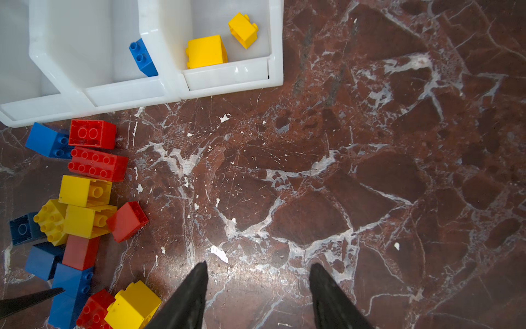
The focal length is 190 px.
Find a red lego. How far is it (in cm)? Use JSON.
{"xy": [90, 133], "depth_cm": 23.9}
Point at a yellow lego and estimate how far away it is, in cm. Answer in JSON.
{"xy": [205, 50], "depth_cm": 20.8}
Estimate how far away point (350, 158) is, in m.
0.22
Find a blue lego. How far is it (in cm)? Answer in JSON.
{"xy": [46, 142], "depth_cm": 23.4}
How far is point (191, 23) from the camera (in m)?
0.24
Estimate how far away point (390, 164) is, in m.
0.21
